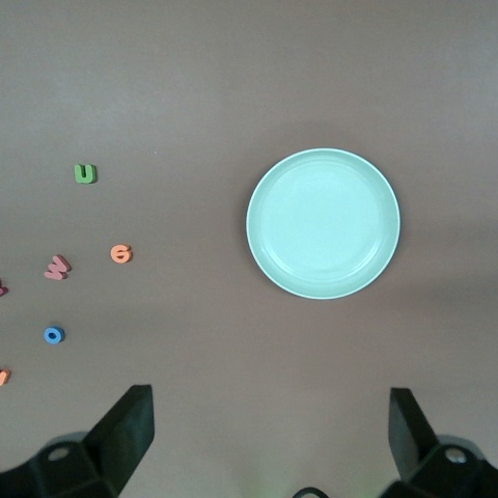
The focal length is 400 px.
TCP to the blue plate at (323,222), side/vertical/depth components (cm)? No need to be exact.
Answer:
4 to the right, 5 up and 38 forward
